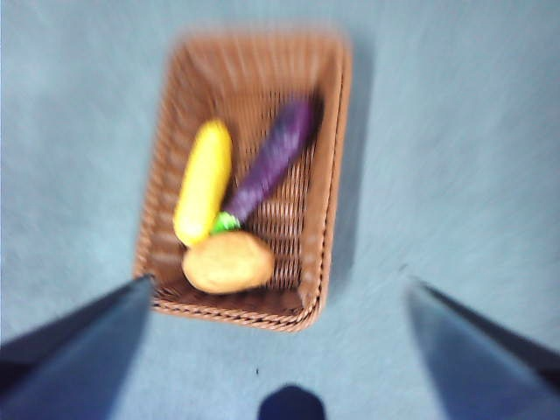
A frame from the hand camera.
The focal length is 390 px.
**is the basket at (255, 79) more right than the gripper fingers
Reply YES or NO.**
NO

**What forward distance along the tool axis separates the fingertips from the basket (inches)?**
Around 14 inches

**Which way in the onboard image, up or down, gets the tool pointing at the basket?**
Up

